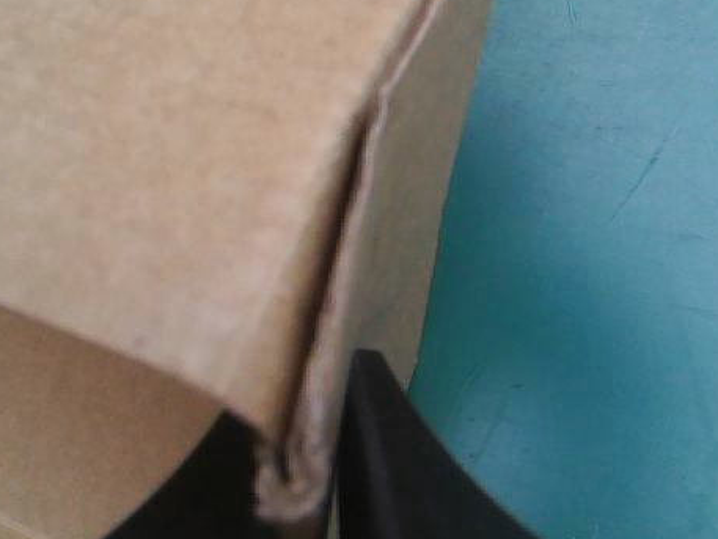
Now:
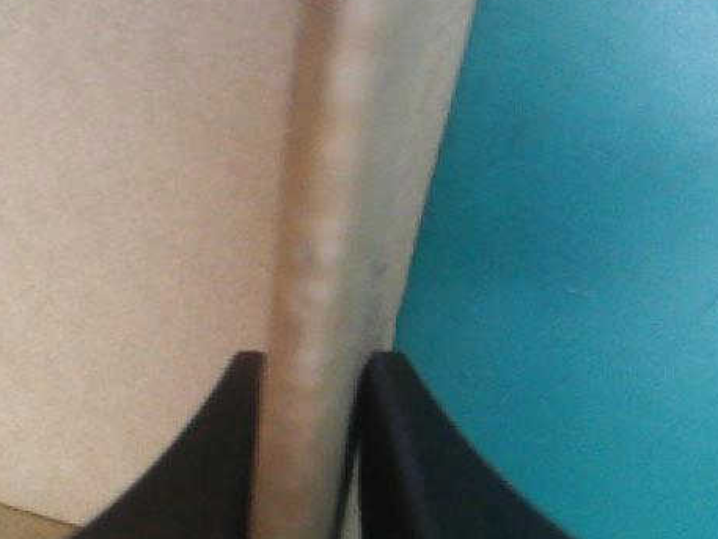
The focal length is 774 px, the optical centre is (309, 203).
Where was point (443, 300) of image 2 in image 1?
[447, 196]
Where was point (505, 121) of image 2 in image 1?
[487, 79]
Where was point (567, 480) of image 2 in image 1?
[525, 326]
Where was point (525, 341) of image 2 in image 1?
[497, 223]
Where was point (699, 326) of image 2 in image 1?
[604, 206]
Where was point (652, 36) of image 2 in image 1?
[568, 30]
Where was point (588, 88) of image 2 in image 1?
[534, 59]
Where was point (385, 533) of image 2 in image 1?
on the gripper
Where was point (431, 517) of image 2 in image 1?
on the gripper
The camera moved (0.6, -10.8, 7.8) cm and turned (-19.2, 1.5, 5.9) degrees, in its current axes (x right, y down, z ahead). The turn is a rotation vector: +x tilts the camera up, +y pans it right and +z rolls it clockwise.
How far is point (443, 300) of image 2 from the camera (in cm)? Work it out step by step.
In image 1: (447, 196)
Lens distortion: small
Without the rotation = (447, 196) rotated by (19.2, -1.5, -5.9) degrees = (419, -88)
Shift in y = -88 − 300 = -388 px
Pixels from centre = -88 − 203 = -291 px
Depth = (focal length × move down − pixels from centre × move ahead) ÷ shift = (774 × (-10.8) − (-291) × 7.8) ÷ (-388) = (-8359.2 − (-2269.8)) ÷ (-388) = -6089.4 ÷ (-388) = 15.7 cm
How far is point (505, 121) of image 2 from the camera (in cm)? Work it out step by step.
In image 1: (487, 79)
Lens distortion: small
Without the rotation = (487, 79) rotated by (19.2, -1.5, -5.9) degrees = (457, -232)
Shift in y = -232 − 121 = -353 px
Pixels from centre = -232 − 203 = -435 px
Depth = (focal length × move down − pixels from centre × move ahead) ÷ shift = (774 × (-10.8) − (-435) × 7.8) ÷ (-353) = (-8359.2 − (-3393)) ÷ (-353) = -4966.2 ÷ (-353) = 14.1 cm
